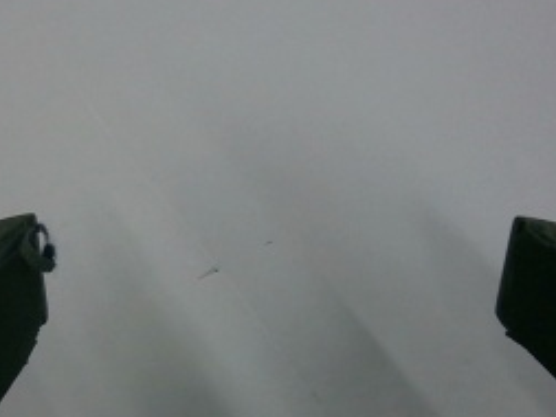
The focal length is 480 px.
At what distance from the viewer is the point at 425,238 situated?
5.68 inches

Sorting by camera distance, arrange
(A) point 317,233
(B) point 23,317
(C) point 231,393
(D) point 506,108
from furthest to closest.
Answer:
1. (D) point 506,108
2. (A) point 317,233
3. (C) point 231,393
4. (B) point 23,317

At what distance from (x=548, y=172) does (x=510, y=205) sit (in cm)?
1.9

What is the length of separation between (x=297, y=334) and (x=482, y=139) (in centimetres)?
9.0

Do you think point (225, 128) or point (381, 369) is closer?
point (381, 369)

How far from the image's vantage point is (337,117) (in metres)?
0.163

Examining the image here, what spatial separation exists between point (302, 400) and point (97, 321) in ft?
0.189

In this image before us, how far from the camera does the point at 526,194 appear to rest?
15.4 cm

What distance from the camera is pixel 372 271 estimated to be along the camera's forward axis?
0.453ft

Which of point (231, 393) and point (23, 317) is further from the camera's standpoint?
point (231, 393)

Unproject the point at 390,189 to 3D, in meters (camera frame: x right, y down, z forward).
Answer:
(0.034, -0.006, 0.151)

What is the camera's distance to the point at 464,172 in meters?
0.156

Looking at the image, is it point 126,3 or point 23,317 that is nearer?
point 23,317

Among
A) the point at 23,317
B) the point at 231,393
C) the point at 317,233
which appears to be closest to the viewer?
the point at 23,317

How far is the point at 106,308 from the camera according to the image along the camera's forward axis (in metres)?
0.127

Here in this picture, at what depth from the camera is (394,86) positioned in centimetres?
17.1

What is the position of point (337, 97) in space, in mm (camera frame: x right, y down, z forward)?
(20, -38, 167)

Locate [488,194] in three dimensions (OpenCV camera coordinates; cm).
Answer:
(6.4, -0.4, 15.3)

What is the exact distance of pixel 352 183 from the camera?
0.151 meters

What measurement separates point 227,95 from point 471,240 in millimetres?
90

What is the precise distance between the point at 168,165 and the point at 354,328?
0.244 ft

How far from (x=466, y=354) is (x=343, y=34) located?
119mm

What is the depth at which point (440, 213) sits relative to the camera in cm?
14.8
